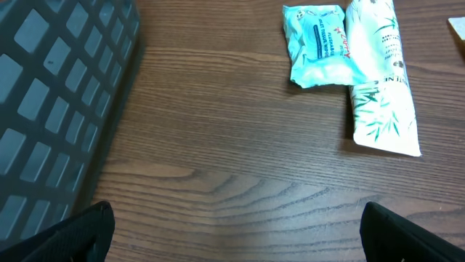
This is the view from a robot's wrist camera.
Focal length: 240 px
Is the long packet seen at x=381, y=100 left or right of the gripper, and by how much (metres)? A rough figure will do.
For the long packet seen at x=381, y=100: 0.14 metres to the right.
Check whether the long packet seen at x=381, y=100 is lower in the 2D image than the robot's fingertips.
No.
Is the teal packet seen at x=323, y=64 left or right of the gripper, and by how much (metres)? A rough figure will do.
For the teal packet seen at x=323, y=64: 0.10 metres to the right.
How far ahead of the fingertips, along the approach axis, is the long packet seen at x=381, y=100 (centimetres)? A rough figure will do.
The long packet seen at x=381, y=100: 15 centimetres.
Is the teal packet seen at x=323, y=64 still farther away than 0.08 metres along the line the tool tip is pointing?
yes
